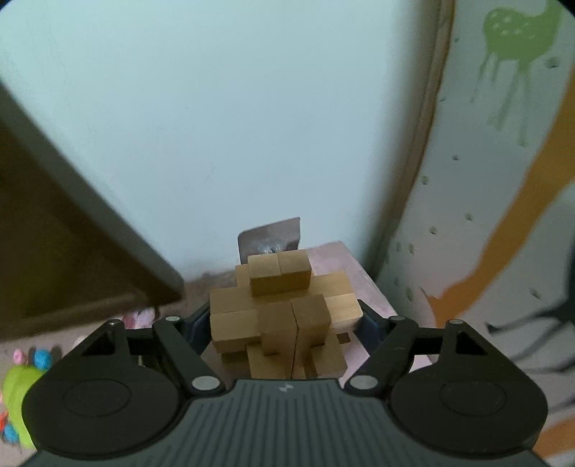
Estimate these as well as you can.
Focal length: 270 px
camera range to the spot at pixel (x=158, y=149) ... 5.5 inches
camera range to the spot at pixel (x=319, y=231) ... 9.4 inches
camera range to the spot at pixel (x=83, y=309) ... 5.9 inches
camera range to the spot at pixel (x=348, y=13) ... 4.8 inches
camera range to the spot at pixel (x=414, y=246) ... 8.2 inches
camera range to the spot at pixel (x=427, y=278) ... 7.2 inches
